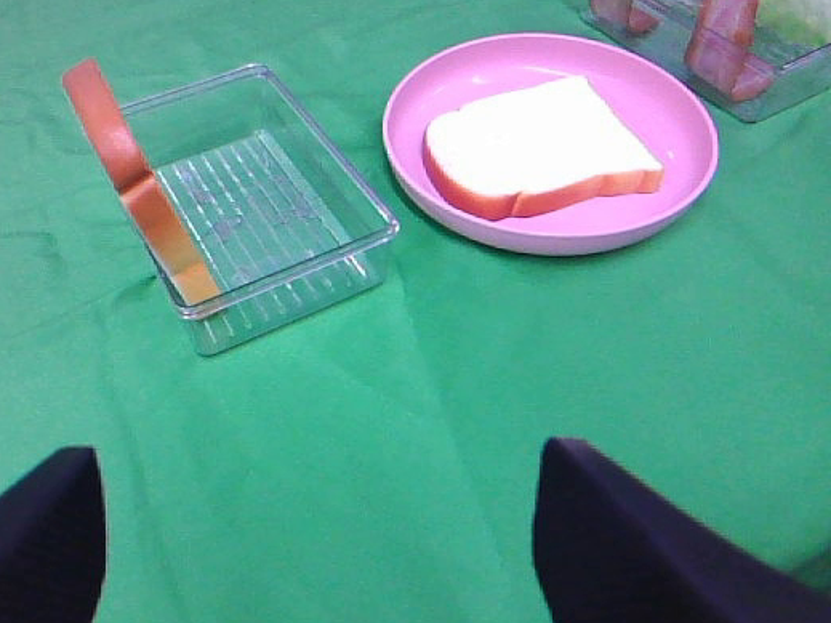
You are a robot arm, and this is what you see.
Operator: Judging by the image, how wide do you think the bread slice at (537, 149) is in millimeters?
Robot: 132
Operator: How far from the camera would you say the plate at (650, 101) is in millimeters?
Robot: 547
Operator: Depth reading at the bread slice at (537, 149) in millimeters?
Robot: 509
